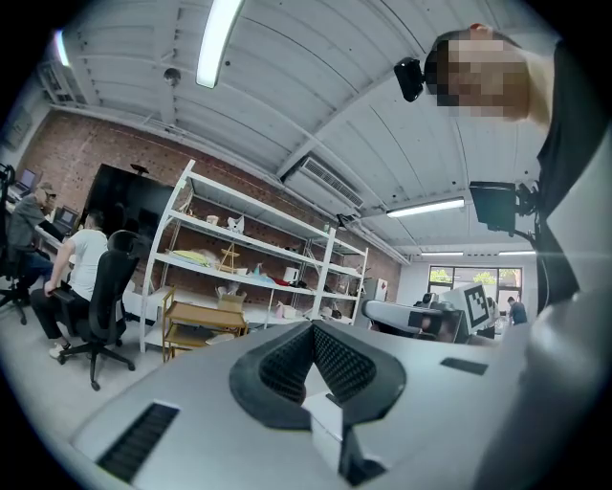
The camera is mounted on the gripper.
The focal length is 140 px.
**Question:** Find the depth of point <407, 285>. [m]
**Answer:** 4.581 m

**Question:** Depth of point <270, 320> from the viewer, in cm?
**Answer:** 153.9 cm

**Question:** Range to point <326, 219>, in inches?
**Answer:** 112.1 in

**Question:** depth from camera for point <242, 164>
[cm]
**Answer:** 183.9 cm

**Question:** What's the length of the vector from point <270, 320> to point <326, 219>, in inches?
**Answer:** 81.8 in

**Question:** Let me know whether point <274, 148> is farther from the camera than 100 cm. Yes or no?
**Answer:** Yes

